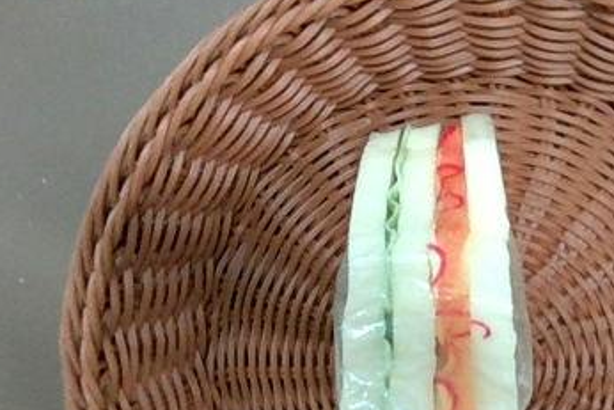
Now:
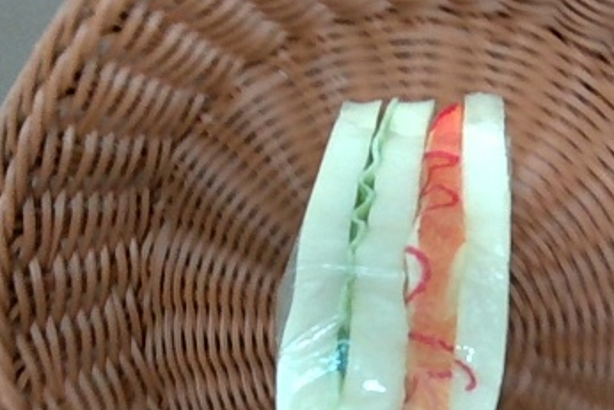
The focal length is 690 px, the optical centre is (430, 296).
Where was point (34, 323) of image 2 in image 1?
[119, 328]
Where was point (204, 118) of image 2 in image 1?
[292, 153]
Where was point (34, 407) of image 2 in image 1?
[110, 405]
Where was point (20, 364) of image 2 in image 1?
[103, 364]
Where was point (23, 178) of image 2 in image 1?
[137, 194]
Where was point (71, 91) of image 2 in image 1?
[189, 120]
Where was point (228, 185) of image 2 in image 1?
[306, 215]
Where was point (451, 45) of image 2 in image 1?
[523, 109]
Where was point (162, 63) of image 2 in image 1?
[269, 102]
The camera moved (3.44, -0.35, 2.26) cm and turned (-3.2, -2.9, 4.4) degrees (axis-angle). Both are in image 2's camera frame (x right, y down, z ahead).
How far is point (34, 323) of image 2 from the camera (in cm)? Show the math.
In image 1: (119, 328)
Lens distortion: small
Corrected for the turn = (119, 328) rotated by (3.2, 2.9, -4.4) degrees = (162, 311)
Disparity in x = 162 - 34 = 128 px
Pixels from centre = 162 - 430 = -268 px
Depth = (focal length × move right - pixels from centre × move ahead) / disparity = (690 × 3.44 - (-268) × 2.26) / 128 = (2373.6 - (-605.68)) / 128 = 2979.28 / 128 = 23.3 cm
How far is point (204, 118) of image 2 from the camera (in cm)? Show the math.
In image 1: (292, 153)
Lens distortion: small
Corrected for the turn = (292, 153) rotated by (3.2, 2.9, -4.4) degrees = (314, 124)
Disparity in x = 314 - 204 = 110 px
Pixels from centre = 314 - 430 = -116 px
Depth = (focal length × move right - pixels from centre × move ahead) / disparity = (690 × 3.44 - (-116) × 2.26) / 110 = (2373.6 - (-262.16)) / 110 = 2635.76 / 110 = 24.0 cm
